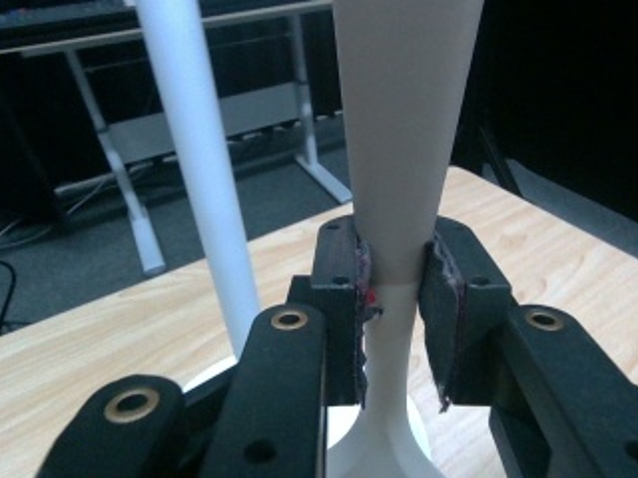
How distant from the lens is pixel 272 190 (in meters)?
1.85

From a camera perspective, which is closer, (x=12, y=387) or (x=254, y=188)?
(x=12, y=387)

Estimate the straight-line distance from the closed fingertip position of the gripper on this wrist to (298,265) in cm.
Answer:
38.2

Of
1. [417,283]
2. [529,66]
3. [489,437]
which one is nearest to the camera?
[417,283]

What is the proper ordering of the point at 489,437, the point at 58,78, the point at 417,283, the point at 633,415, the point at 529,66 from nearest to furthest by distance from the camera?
the point at 633,415 < the point at 417,283 < the point at 489,437 < the point at 529,66 < the point at 58,78

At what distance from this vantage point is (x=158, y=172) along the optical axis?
80.83 inches

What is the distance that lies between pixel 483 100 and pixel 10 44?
128.8 cm

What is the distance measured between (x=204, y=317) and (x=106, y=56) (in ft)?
4.65

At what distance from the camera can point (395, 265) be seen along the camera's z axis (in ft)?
0.31

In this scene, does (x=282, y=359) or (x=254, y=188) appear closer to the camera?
(x=282, y=359)

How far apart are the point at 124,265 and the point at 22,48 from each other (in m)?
0.80

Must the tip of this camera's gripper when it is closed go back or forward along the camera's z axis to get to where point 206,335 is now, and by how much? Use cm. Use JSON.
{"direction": "forward", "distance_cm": 31.0}

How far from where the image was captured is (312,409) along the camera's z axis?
5.5cm

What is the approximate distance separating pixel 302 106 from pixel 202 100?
165.7cm

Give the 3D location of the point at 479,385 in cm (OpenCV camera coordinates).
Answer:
(3.1, 2.8, 8.0)

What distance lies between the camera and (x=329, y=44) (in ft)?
7.23

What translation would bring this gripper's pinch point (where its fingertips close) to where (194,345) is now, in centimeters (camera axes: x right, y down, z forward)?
(-13.4, 9.2, 30.1)

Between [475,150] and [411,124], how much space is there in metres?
1.61

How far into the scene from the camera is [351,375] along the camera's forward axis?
81 millimetres

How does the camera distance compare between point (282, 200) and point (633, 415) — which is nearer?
point (633, 415)

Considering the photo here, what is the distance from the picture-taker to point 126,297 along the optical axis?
1.572 feet

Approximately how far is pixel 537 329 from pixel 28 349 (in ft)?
1.60

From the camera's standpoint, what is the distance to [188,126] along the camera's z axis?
17.2 centimetres

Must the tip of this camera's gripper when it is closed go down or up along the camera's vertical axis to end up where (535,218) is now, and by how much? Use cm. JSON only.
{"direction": "up", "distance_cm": 3.4}

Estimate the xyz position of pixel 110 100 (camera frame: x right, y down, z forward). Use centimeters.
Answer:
(-73.6, -49.2, 158.7)

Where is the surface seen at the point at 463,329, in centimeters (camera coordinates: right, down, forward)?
(2.6, 1.6, 7.6)

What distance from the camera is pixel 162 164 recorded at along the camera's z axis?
2109 mm
